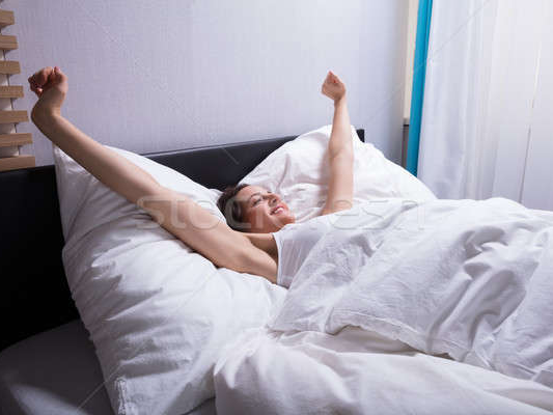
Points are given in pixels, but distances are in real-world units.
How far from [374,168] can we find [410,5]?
142 cm

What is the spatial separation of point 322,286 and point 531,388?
396mm

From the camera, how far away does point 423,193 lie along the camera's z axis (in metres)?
1.53

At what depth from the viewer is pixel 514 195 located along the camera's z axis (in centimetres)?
202

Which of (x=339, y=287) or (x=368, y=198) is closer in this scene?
(x=339, y=287)

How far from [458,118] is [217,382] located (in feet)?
6.43

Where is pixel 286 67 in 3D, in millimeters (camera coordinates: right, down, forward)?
(44, -596, 1733)

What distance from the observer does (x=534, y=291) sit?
2.24 ft

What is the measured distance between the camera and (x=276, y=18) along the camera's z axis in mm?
1644

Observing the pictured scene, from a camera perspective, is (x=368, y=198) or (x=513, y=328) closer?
(x=513, y=328)

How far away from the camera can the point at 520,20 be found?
1.88 metres

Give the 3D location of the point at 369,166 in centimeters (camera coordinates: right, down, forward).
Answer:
(35, -16, 154)

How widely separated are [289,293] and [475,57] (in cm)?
179

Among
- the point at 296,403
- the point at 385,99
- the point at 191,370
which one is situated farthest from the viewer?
the point at 385,99

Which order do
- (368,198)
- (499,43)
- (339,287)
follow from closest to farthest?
(339,287) < (368,198) < (499,43)

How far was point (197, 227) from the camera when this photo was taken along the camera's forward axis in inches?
38.3

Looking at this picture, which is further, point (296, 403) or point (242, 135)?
point (242, 135)

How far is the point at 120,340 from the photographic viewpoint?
751 millimetres

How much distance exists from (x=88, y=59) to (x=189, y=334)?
0.80m

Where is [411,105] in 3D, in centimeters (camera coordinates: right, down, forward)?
(78, -59, 234)

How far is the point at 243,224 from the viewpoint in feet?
4.05

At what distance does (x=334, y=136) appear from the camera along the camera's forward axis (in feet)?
5.05

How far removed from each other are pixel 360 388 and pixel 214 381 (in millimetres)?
261
